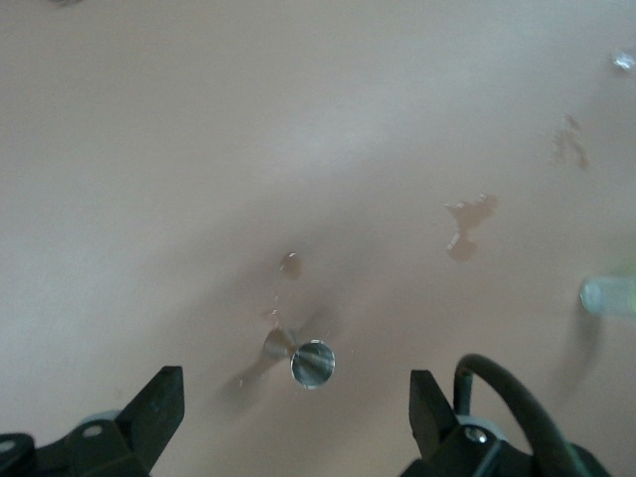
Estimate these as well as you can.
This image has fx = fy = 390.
Say how far the tool tip is from the metal jigger at 312,358. No need to be exact.
=> About 25 centimetres.
